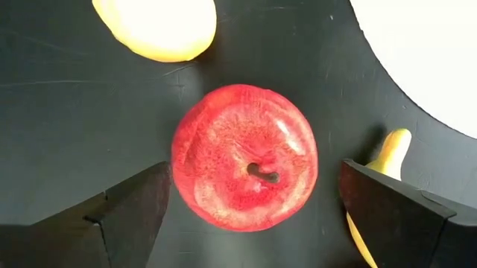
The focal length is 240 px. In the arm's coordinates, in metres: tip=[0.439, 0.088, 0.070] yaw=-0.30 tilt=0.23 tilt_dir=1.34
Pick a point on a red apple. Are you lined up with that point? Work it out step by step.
Red apple: pixel (249, 185)
Spot straight below the gripper: (253, 144)
Error right in the picture ≈ -0.006 m
Error up in the picture ≈ -0.009 m
Picture right, in the arm's axes = (cos(yaw), sin(yaw)) = (cos(-0.30), sin(-0.30)) = (0.955, -0.296)
Picture up, in the arm's axes = (-sin(yaw), cos(yaw)) = (0.296, 0.955)
Move = error right * picture right + error up * picture up = -0.006 * (0.955, -0.296) + (-0.009) * (0.296, 0.955) = (-0.008, -0.007) m
Target = tip + move = (0.439, 0.088) + (-0.008, -0.007) = (0.431, 0.081) m
Length of the move = sqrt((-0.008)^2 + (-0.007)^2) = 0.011 m
Lined up (within 0.02 m)? 0.011 < 0.02, so yes
